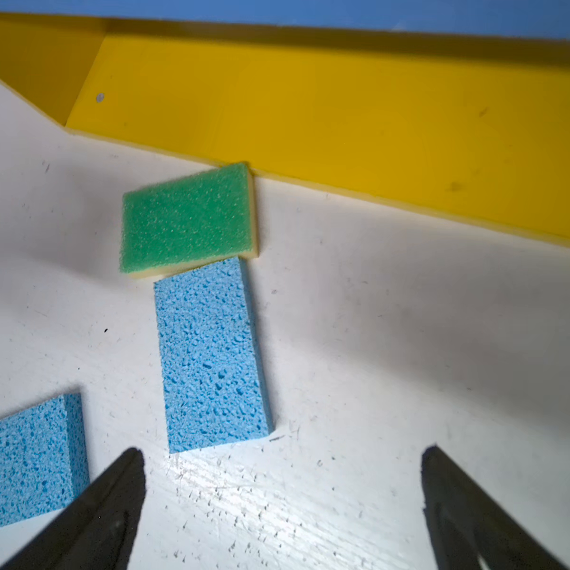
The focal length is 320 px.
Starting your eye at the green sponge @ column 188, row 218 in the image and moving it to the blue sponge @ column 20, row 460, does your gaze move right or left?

left

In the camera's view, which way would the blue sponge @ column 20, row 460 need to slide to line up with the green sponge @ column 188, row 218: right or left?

right

